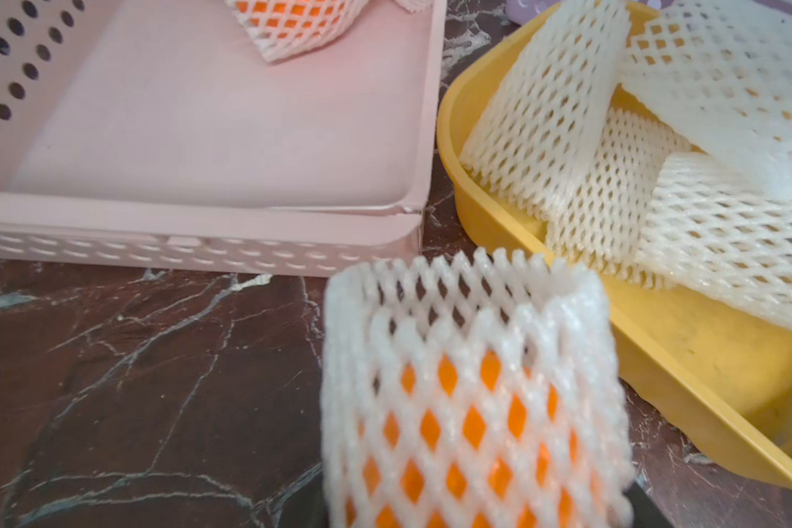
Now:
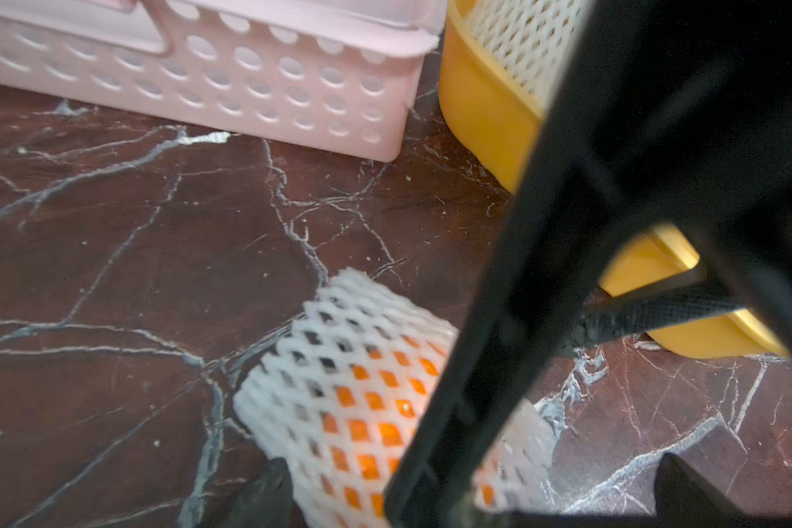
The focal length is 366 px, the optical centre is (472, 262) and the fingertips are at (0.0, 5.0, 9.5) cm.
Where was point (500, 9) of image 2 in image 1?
[491, 137]
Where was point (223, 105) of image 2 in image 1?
[259, 262]
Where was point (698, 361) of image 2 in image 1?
[759, 482]
